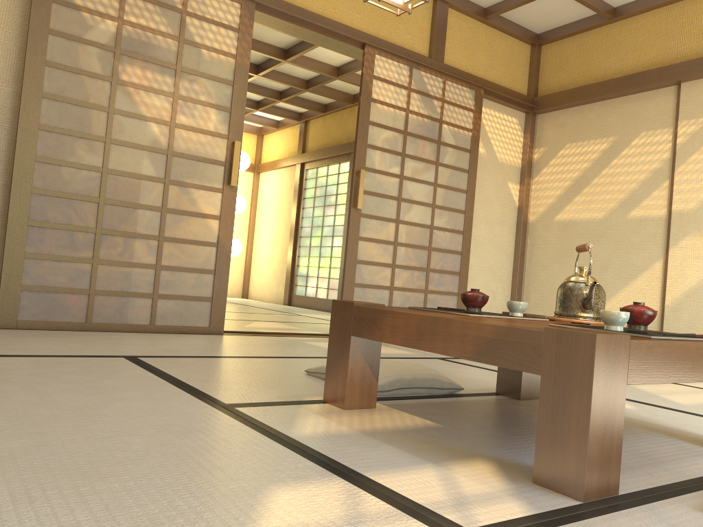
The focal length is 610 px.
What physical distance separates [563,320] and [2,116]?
3.12 meters

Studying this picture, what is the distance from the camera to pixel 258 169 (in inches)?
419

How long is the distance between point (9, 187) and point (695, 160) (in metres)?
4.72

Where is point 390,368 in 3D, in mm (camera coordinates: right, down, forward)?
(157, 423, 2461)

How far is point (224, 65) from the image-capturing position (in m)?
4.02

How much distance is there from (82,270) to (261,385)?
183cm

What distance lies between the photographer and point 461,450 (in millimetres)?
1590

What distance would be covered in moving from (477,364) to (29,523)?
9.87 feet

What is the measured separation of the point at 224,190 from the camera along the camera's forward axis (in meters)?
4.03

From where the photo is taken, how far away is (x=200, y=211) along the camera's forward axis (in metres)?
3.95

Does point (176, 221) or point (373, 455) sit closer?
point (373, 455)

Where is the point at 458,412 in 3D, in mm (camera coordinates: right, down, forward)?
(372, 515, 2107)

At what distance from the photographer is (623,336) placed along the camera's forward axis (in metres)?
1.33

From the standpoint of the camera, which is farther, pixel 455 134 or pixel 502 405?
pixel 455 134

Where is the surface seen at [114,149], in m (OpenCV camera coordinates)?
(-1.41, -0.68, 3.63)

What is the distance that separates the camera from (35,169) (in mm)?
3391

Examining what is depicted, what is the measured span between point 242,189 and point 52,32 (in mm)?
7220

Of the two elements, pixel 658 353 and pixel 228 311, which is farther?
pixel 228 311

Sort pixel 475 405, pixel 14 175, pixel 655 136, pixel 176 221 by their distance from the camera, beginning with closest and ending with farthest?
pixel 475 405 < pixel 14 175 < pixel 176 221 < pixel 655 136

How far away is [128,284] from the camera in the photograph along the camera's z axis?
12.1 feet

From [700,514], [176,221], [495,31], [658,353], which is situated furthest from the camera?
[495,31]

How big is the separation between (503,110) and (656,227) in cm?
177

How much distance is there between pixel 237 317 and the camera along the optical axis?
5784 millimetres
